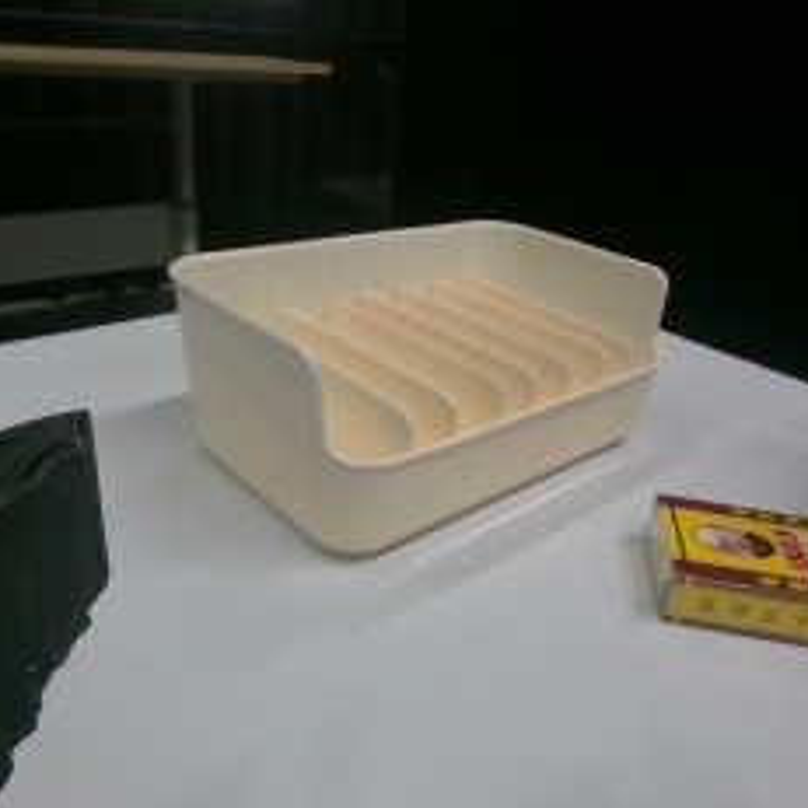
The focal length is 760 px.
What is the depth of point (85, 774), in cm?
21.5
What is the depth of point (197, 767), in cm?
22.1
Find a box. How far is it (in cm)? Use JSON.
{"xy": [732, 554], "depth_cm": 29.8}
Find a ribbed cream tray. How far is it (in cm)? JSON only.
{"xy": [421, 358], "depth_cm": 35.6}
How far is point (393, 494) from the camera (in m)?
0.296
